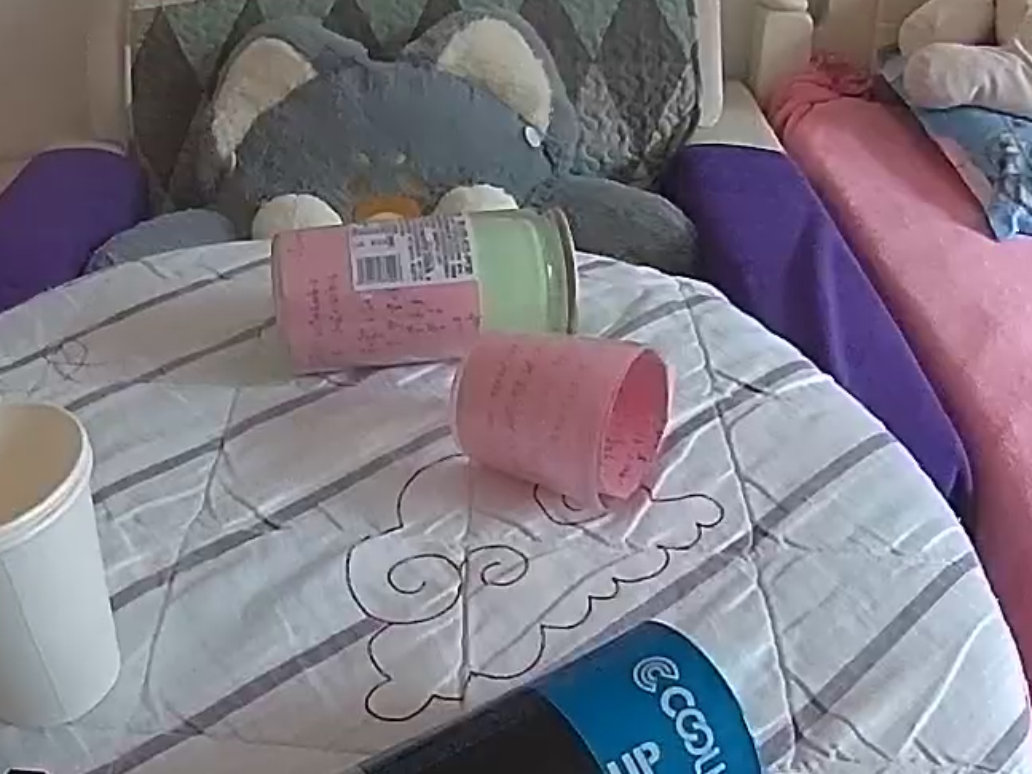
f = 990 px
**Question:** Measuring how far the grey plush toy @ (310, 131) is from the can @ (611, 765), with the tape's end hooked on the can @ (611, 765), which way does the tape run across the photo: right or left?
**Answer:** left

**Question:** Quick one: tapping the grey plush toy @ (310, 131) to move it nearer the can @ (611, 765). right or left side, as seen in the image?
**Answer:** left

